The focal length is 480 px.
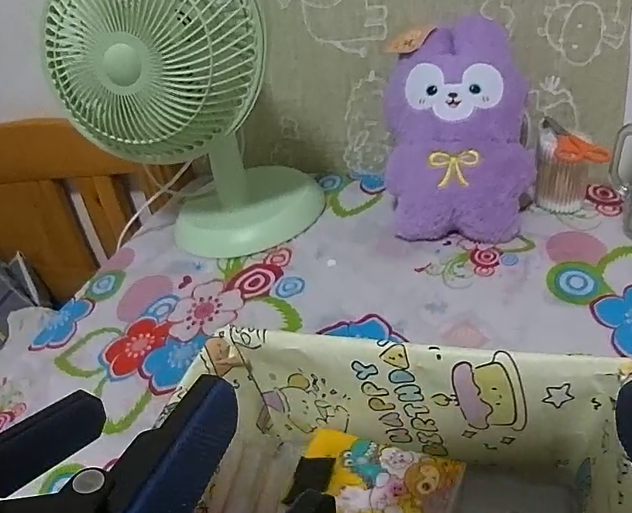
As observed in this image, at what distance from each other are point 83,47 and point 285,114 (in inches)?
11.27

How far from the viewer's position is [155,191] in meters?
0.664

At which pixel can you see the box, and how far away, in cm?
[609,500], 14.4 cm

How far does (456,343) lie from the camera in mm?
326

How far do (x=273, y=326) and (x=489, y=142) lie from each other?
0.242 meters

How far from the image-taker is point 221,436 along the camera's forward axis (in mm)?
109

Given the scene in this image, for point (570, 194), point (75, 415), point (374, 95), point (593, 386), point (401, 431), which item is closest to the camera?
point (75, 415)

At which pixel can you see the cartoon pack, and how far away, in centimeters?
(395, 483), 19.2 centimeters

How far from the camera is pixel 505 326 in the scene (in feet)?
1.077

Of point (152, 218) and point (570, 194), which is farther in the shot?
point (152, 218)

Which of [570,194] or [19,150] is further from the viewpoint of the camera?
[19,150]

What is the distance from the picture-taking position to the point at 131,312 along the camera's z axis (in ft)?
1.402

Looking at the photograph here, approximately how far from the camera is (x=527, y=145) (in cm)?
44.7

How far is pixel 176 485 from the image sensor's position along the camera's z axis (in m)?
0.086

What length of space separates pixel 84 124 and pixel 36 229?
0.568 metres

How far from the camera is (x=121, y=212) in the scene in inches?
28.64

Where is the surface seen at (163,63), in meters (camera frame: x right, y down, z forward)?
(-0.123, -0.142, 0.331)

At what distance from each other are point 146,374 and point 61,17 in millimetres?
301

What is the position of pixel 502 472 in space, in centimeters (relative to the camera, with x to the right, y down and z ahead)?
(9.1, 11.4, 21.5)
